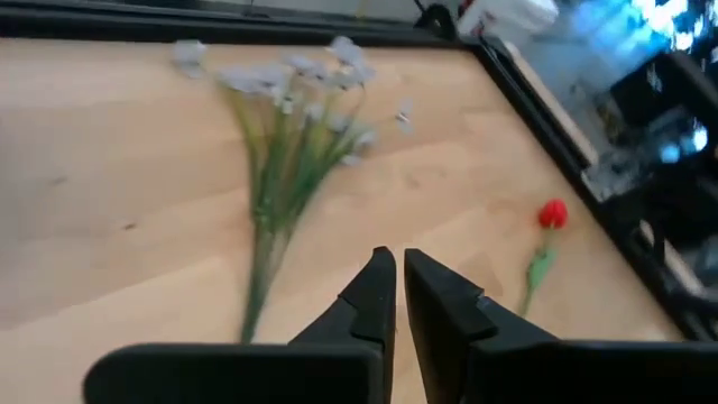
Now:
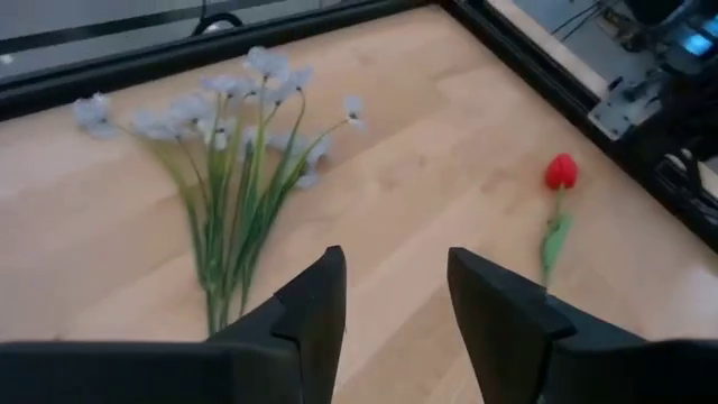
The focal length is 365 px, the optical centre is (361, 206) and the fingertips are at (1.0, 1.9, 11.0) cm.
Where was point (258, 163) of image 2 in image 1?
[319, 132]
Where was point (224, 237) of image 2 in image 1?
[279, 184]
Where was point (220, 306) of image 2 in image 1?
[267, 238]
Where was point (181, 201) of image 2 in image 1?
[245, 146]
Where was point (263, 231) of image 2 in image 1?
[310, 189]
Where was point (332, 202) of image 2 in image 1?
[367, 184]
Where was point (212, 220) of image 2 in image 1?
[271, 168]
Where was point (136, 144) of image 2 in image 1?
[216, 90]
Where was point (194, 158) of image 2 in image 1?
[263, 115]
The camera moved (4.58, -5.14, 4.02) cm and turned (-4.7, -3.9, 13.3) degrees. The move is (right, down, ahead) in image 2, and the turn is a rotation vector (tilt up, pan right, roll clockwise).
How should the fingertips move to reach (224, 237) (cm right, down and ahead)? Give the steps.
Same point in image 1: (279, 184)
Lens distortion: small
With the camera's turn undone = (279, 184) rotated by (4.7, 3.9, -13.3) degrees = (298, 171)
Shift in x = 298 - 224 = 74 px
Pixels from centre = 298 - 361 = -63 px
Depth = (focal length · move right - pixels from centre · move ahead) / shift = (365 · 4.58 - (-63) · 4.02) / 74 = (1671.7 - (-253.26)) / 74 = 1924.96 / 74 = 26.0 cm
Right of the camera = (x - centre x) · depth / focal length = (224 - 361) · 26.0 / 365 = -9.8 cm
Down from the camera = (y - centre y) · depth / focal length = (237 - 206) · 26.0 / 365 = 2.2 cm
From the fingertips = (right, down, depth) - fingertips = (-9.8, 2.2, 26.0) - (1.0, 1.9, 11.0) = (-10.8, 0.3, 15.0) cm
Between the fingers? no
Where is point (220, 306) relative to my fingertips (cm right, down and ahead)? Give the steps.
Same point in image 1: (267, 238)
Lens distortion: small
With the camera's turn undone = (267, 238) rotated by (4.7, 3.9, -13.3) degrees = (300, 225)
Shift in y = 225 - 306 = -81 px
Pixels from centre = 225 - 206 = 19 px
Depth = (focal length · move down - pixels from centre · move ahead) / shift = (365 · (-5.14) - 19 · 4.02) / (-81) = (-1876.1 - 76.38) / (-81) = -1952.48 / (-81) = 24.1 cm
Right of the camera = (x - centre x) · depth / focal length = (220 - 361) · 24.1 / 365 = -9.3 cm
Down from the camera = (y - centre y) · depth / focal length = (306 - 206) · 24.1 / 365 = 6.6 cm
From the fingertips = (right, down, depth) - fingertips = (-9.3, 6.6, 24.1) - (1.0, 1.9, 11.0) = (-10.3, 4.7, 13.1) cm
Between the fingers? no
